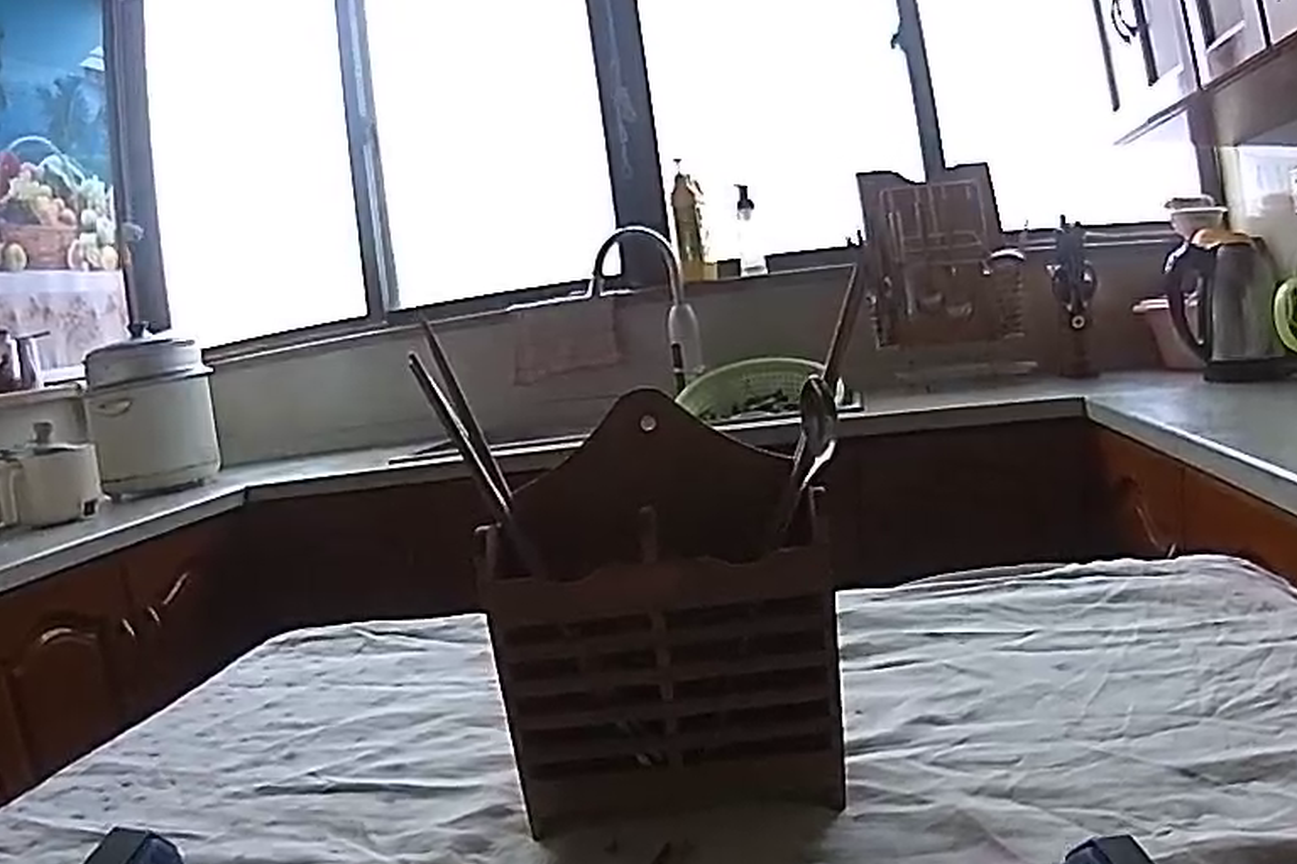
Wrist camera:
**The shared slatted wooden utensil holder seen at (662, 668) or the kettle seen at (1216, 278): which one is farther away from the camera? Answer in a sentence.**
Between the kettle seen at (1216, 278) and the shared slatted wooden utensil holder seen at (662, 668), the one that lies farther from the camera is the kettle.

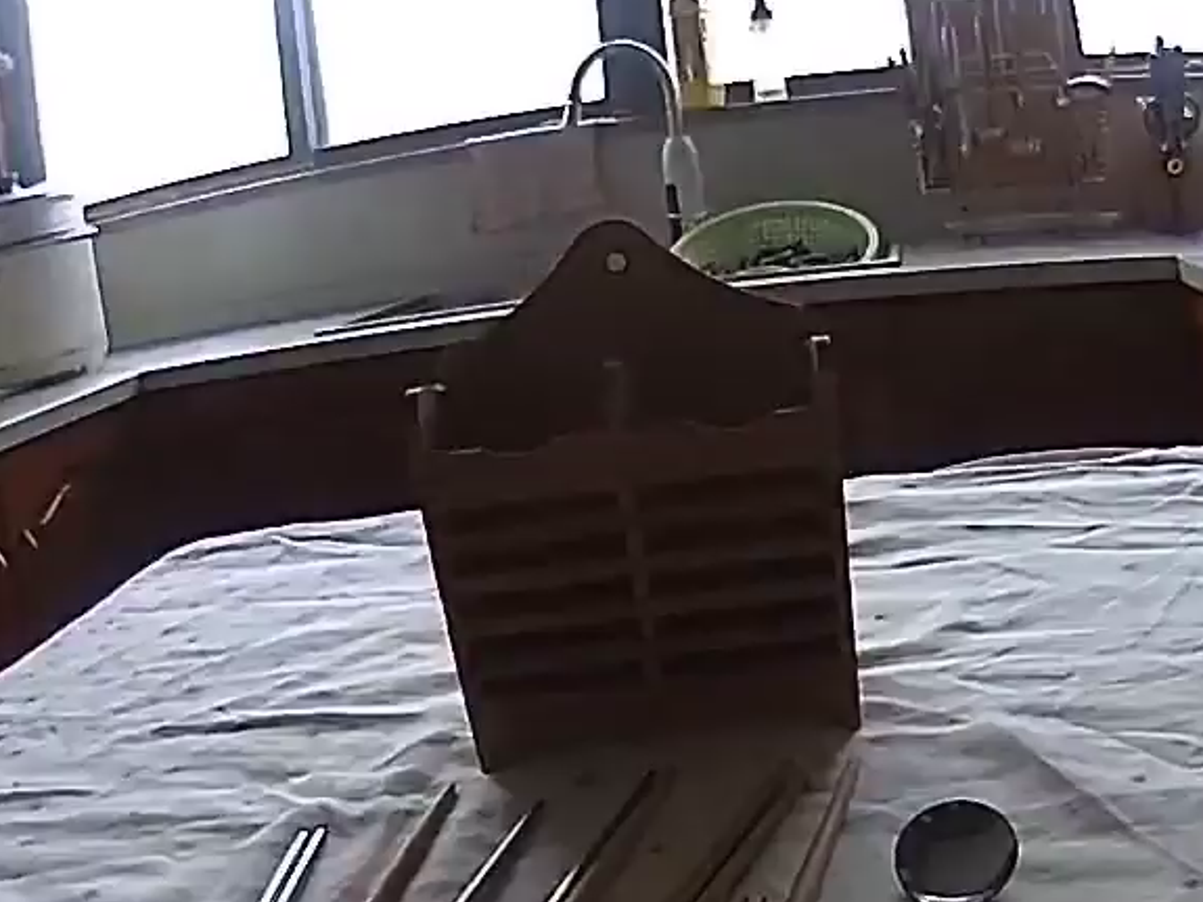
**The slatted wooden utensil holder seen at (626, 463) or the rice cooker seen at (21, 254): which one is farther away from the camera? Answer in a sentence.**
Between the rice cooker seen at (21, 254) and the slatted wooden utensil holder seen at (626, 463), the one that lies farther from the camera is the rice cooker.

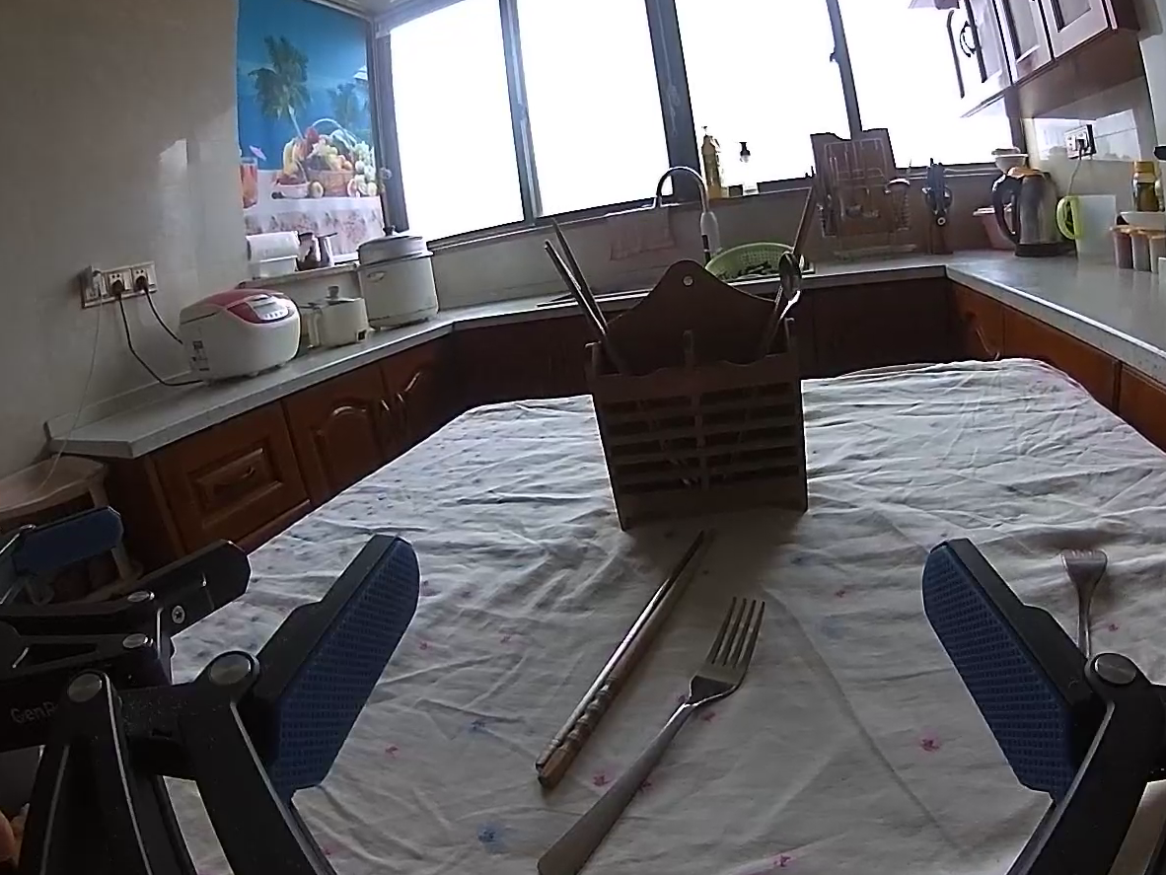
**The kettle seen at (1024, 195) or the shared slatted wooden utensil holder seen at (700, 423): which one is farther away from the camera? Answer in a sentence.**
Between the shared slatted wooden utensil holder seen at (700, 423) and the kettle seen at (1024, 195), the one that lies farther from the camera is the kettle.

